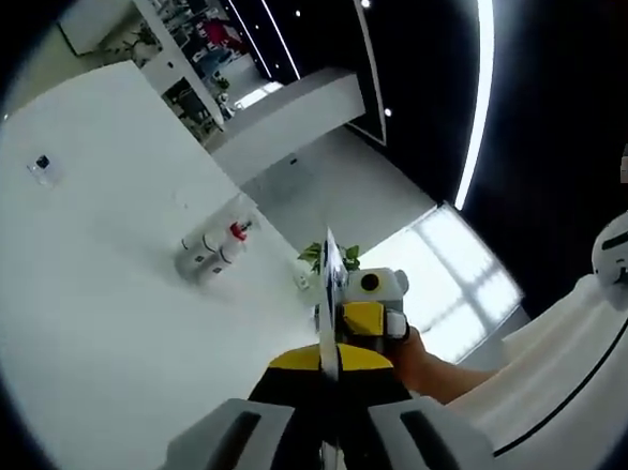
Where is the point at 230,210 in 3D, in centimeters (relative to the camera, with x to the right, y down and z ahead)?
(-14.1, -4.2, 36.5)

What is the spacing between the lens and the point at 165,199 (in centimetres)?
42.6

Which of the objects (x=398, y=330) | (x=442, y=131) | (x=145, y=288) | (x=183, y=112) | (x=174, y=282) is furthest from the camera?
(x=183, y=112)

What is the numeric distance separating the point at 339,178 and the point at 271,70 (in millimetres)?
4056

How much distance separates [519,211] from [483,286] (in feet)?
3.19

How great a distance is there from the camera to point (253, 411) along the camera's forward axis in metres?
0.05

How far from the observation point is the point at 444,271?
7.582 ft

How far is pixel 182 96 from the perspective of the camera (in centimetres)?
233.8

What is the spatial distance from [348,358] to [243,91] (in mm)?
6441

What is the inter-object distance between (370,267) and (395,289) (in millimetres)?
2464

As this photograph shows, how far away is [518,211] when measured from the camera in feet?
5.51

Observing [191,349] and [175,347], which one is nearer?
[175,347]

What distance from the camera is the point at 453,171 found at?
94.89 inches

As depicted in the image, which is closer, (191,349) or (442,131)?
(191,349)

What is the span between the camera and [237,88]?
4.79 m

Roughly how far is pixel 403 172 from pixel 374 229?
1039mm

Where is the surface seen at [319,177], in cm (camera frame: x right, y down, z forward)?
(8.5, -88.9, 341.0)

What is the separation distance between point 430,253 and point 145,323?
2.77m

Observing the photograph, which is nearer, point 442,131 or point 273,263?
point 273,263

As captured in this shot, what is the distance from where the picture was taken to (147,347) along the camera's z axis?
0.20m

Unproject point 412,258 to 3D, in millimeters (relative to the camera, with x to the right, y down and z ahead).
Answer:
(1163, 278, 2509)

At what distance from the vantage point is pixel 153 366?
0.18 meters

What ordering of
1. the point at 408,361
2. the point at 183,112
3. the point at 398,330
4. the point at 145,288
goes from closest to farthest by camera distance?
1. the point at 398,330
2. the point at 408,361
3. the point at 145,288
4. the point at 183,112
